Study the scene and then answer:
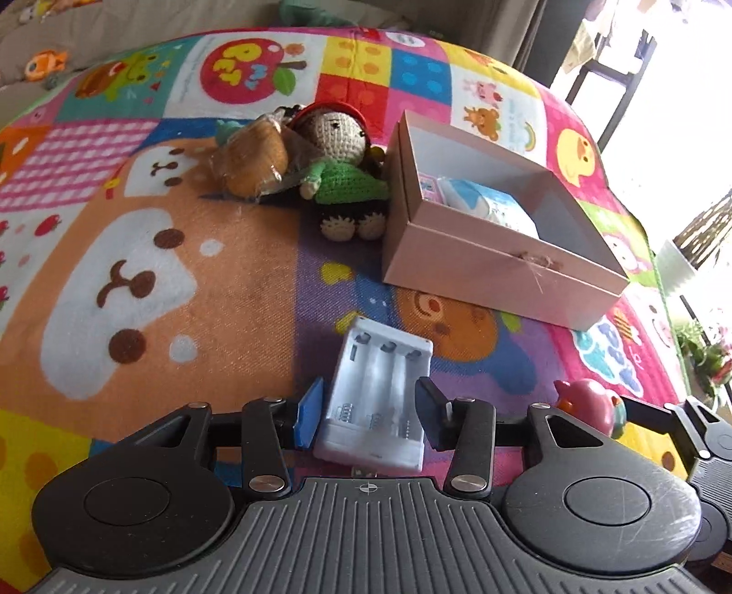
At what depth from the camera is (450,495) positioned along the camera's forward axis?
5.9 cm

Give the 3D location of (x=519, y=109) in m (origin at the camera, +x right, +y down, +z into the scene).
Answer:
(0.262, -0.328, 0.476)

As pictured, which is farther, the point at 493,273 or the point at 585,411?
the point at 493,273

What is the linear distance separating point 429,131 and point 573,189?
0.356m

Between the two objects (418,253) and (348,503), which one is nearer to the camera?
(348,503)

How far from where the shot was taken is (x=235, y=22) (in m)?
0.743

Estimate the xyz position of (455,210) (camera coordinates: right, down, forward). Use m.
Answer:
(0.051, -0.052, 0.189)

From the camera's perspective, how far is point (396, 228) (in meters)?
0.218

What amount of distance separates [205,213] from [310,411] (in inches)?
7.39

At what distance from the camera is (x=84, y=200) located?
21.8 centimetres

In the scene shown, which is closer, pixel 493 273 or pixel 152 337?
pixel 152 337

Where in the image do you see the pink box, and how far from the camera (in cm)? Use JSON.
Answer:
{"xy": [503, 274], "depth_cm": 21.8}

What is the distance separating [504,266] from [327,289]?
0.117 metres

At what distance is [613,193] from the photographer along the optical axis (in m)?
0.552

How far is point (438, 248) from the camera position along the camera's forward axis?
0.674ft

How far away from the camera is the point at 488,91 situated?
0.460 metres

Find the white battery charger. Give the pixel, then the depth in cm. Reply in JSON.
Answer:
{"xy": [378, 393], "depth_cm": 14.6}

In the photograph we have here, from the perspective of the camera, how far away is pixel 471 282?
22.5 centimetres

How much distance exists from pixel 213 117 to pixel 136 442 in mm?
414
